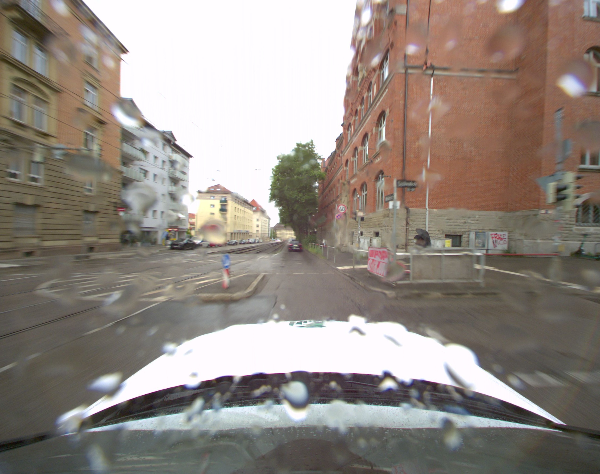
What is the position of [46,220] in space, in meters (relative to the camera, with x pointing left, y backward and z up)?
(18.22, -15.88, 1.04)

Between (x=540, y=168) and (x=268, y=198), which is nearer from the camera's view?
(x=540, y=168)

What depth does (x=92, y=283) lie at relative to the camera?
23.9 ft

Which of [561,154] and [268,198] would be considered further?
[268,198]

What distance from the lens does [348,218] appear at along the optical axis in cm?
2430

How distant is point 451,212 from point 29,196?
27272 millimetres

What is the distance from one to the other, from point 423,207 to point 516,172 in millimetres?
6059

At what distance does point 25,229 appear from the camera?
14.9 metres

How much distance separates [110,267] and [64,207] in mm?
10762

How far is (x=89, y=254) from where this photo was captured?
1808cm

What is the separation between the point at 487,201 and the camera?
14140mm

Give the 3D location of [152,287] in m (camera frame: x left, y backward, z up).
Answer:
(4.57, -6.78, -1.54)

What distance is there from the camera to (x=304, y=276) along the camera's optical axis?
892 cm

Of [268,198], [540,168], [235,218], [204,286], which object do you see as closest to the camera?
[204,286]

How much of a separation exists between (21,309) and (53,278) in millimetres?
4797

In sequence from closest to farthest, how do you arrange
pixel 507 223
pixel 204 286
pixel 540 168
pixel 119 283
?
pixel 204 286
pixel 119 283
pixel 540 168
pixel 507 223

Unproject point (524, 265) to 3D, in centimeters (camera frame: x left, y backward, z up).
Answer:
(-983, -1001, -130)

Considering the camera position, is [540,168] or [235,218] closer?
[540,168]

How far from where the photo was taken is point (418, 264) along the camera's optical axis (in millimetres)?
6298

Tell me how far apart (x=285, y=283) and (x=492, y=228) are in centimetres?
1420

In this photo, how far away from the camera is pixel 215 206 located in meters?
70.4

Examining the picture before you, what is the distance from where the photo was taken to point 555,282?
6.56 metres

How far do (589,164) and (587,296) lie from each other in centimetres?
1605
